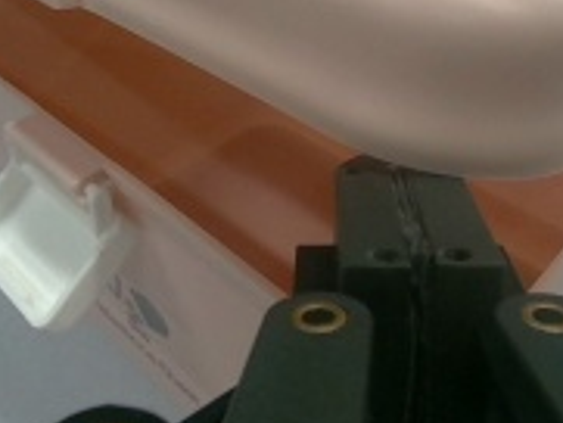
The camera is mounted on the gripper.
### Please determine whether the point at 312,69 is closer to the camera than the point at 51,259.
yes

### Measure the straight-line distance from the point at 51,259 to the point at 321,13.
0.114 metres

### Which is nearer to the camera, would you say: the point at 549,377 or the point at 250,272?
the point at 549,377

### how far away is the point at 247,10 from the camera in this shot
0.088 metres

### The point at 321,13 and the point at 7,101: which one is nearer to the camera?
the point at 321,13

